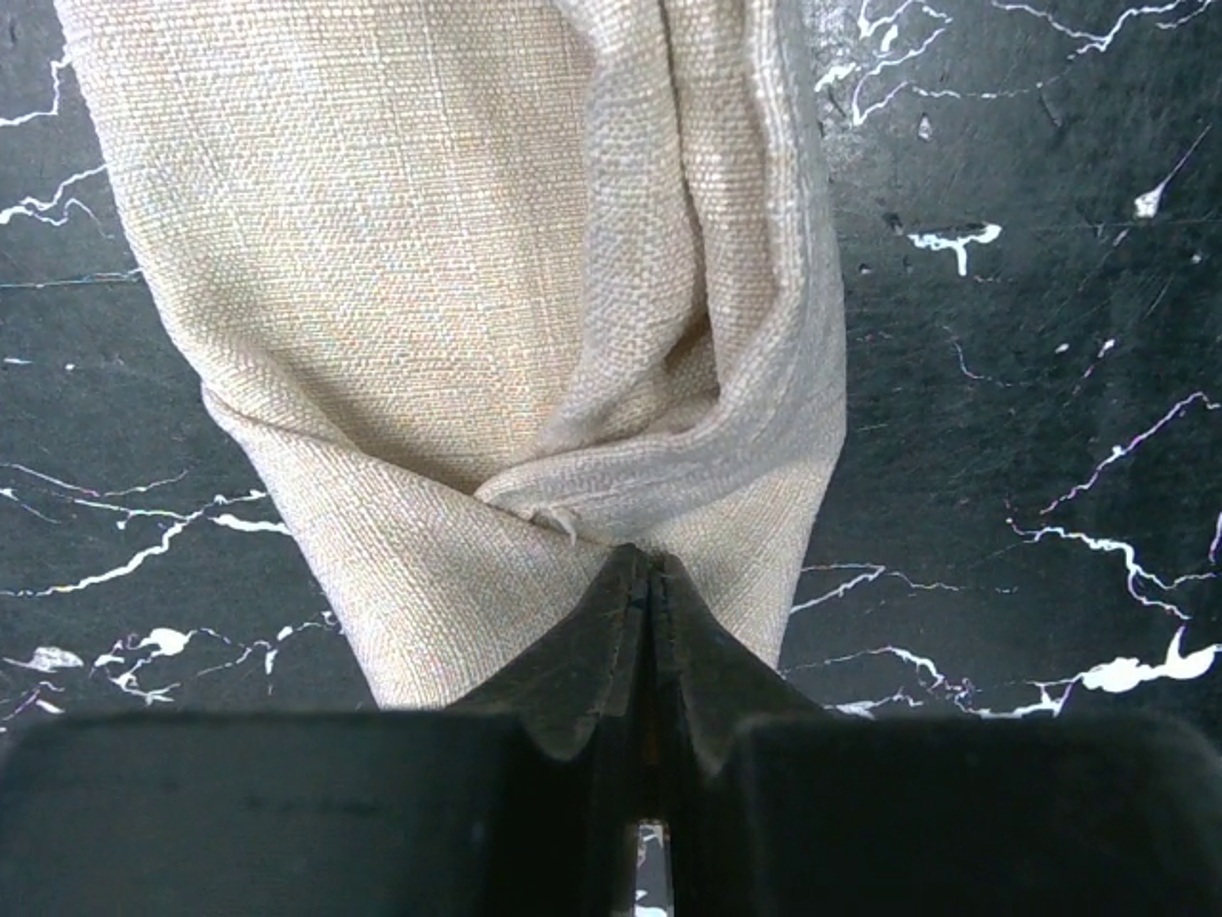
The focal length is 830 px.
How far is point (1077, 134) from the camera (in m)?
0.138
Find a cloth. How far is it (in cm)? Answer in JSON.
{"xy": [476, 201], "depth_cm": 12.7}
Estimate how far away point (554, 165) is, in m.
0.126
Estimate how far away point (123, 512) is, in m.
0.148
